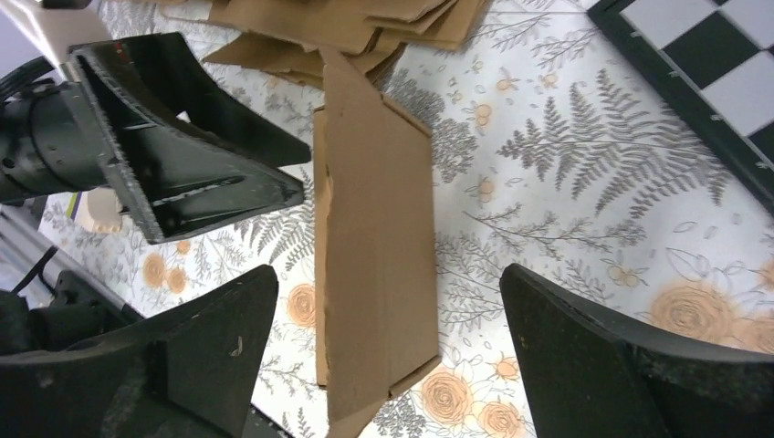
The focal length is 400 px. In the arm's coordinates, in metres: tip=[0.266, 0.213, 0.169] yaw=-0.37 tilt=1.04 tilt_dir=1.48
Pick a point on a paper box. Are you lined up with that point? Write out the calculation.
Paper box: at (374, 234)
Spot straight below the gripper: (483, 266)
Error right in the picture ~ -0.041 m
Error up in the picture ~ 0.020 m
Picture right, in the arm's axes = (cos(yaw), sin(yaw)) = (cos(-0.37), sin(-0.37)) = (0.932, -0.362)
Picture up, in the arm's axes = (-sin(yaw), cos(yaw)) = (0.362, 0.932)
Move = error right * picture right + error up * picture up = -0.041 * (0.932, -0.362) + 0.020 * (0.362, 0.932) = (-0.031, 0.033) m
Target = tip + move = (0.266, 0.213) + (-0.031, 0.033) = (0.235, 0.246) m
Length of the move = sqrt((-0.031)**2 + 0.033**2) = 0.045 m
Lined up (within 0.02 m)? 0.045 >= 0.02, so no
